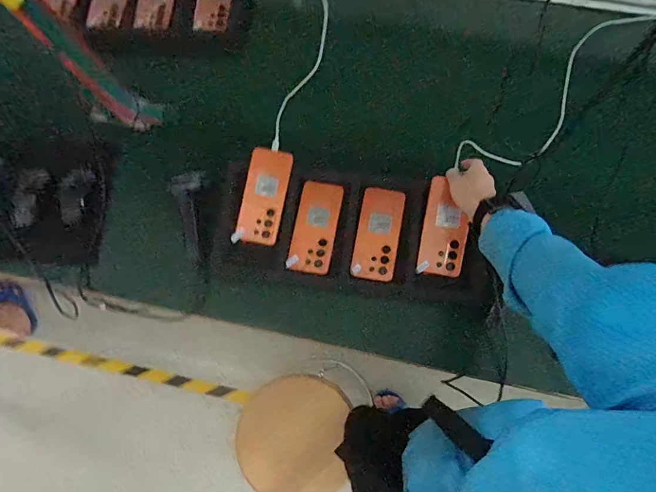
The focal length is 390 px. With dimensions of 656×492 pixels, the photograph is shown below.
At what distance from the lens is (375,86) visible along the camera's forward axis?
72.6 cm

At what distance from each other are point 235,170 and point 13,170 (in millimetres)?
418

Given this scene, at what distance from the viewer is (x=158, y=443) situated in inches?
53.04

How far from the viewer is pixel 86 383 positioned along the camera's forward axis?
1409 mm

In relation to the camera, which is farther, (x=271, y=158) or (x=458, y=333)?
(x=271, y=158)

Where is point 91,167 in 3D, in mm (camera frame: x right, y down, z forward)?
(-435, -143, 772)

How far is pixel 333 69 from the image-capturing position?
718 mm

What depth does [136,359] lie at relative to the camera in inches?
54.53

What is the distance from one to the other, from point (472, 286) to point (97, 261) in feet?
2.244

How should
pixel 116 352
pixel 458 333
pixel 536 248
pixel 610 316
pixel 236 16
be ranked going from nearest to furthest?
pixel 610 316, pixel 536 248, pixel 458 333, pixel 236 16, pixel 116 352

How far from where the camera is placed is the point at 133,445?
1.353 m

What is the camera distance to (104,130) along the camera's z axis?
78.7cm

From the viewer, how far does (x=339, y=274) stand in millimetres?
695

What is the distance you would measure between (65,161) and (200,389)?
867 mm

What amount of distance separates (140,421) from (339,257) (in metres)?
1.126

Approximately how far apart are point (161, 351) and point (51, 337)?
42.0 centimetres

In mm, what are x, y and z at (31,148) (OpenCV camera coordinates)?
(-549, -178, 787)

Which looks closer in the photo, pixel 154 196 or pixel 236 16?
pixel 154 196

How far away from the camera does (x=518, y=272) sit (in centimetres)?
45.6

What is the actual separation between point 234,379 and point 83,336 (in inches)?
22.04

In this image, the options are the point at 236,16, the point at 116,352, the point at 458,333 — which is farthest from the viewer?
the point at 116,352

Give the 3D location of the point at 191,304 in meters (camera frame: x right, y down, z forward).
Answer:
(-0.243, 0.107, 0.718)

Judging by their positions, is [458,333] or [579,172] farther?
[579,172]
